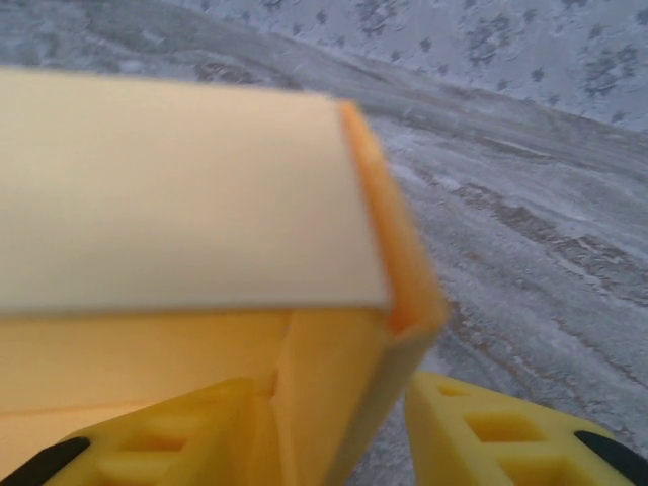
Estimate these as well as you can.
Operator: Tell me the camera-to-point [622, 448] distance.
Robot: 0.059 meters
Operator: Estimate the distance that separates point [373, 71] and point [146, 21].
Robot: 0.224 meters
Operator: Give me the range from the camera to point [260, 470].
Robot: 0.111 meters
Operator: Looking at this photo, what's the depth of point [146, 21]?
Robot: 0.377 meters
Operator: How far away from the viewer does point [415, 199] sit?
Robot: 0.223 meters
